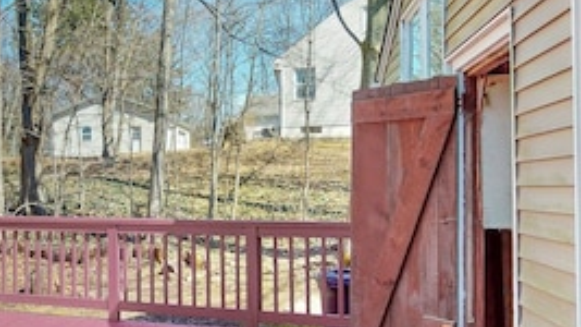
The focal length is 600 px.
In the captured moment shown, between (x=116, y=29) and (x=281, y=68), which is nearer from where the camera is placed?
(x=116, y=29)

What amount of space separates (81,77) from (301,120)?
28.7ft

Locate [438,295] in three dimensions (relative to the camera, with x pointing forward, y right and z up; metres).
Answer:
(3.77, 0.79, -0.76)

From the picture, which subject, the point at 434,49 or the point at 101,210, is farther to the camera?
the point at 101,210

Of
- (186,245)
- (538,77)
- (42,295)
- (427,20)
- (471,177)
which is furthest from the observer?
(186,245)

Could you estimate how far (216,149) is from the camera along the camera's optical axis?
11.3 m

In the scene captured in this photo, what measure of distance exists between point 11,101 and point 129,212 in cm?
302

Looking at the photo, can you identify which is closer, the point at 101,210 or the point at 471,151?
the point at 471,151

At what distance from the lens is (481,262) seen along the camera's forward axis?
361 centimetres

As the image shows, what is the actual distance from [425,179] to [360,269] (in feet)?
2.39

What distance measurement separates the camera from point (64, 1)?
915cm

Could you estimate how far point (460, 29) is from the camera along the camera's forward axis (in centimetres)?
417

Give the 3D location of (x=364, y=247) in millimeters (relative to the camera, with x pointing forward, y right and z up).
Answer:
(4088, 425, -538)

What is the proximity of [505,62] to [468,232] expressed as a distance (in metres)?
0.93

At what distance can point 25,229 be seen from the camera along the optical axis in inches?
185

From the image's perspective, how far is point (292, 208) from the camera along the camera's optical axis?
1290cm

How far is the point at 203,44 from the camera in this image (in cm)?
1215

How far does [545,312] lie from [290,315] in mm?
2166

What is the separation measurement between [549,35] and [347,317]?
8.29 ft

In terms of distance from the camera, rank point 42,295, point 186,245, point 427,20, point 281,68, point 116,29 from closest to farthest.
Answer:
point 42,295 → point 427,20 → point 186,245 → point 116,29 → point 281,68

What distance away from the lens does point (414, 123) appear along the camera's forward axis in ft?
12.8

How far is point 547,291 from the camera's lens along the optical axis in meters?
2.58

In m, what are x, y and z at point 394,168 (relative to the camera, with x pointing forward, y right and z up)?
(3.97, 0.59, -0.04)
